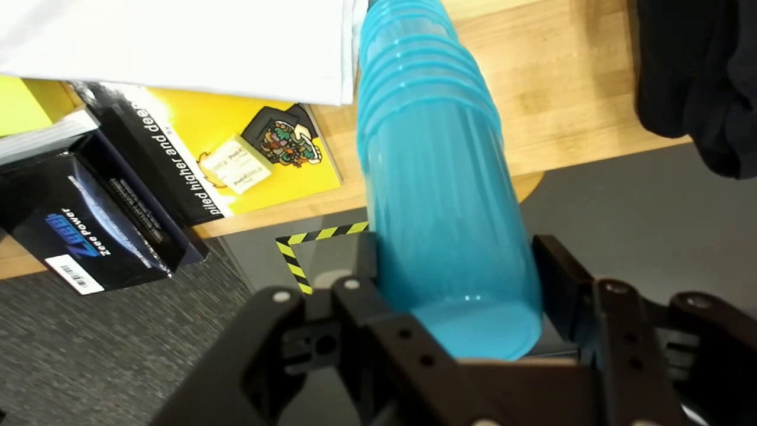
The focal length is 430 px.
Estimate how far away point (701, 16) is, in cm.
27.5
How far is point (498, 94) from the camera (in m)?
0.41
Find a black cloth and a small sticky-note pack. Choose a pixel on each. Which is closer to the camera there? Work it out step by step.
Black cloth: at (698, 34), depth ≈ 28.6 cm
Small sticky-note pack: at (240, 166), depth ≈ 43.8 cm
Depths: 28.6 < 43.8
Closer to the camera: black cloth
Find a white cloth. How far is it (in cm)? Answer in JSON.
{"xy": [269, 49], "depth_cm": 35.4}
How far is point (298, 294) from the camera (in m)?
0.12
